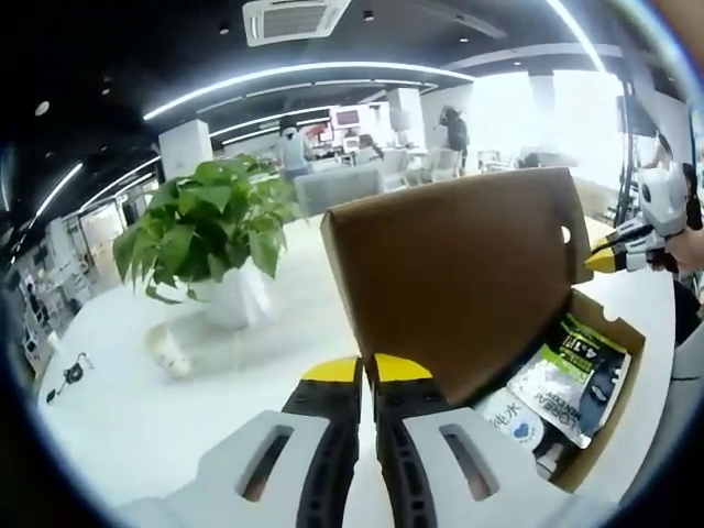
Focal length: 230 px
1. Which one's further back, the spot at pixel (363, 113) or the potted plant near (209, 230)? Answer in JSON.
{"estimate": "spot at pixel (363, 113)"}
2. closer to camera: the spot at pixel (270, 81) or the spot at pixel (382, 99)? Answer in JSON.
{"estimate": "spot at pixel (270, 81)"}
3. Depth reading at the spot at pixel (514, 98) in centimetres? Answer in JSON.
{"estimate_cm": 331}
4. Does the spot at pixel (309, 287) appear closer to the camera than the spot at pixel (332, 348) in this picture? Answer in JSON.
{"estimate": false}
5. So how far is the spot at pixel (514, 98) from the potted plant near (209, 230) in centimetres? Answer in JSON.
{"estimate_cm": 570}
